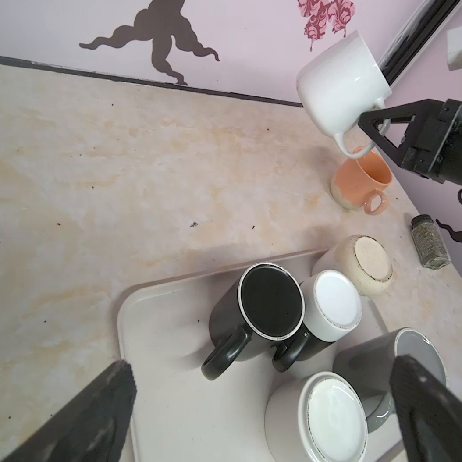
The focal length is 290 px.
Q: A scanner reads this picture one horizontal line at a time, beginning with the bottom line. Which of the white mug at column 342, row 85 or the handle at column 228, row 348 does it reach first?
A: the handle
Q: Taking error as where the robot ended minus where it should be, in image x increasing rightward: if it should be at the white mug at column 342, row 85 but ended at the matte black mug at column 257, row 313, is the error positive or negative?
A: negative
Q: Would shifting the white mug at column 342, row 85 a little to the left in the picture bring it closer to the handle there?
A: yes
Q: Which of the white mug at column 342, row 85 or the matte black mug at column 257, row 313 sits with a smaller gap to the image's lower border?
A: the matte black mug
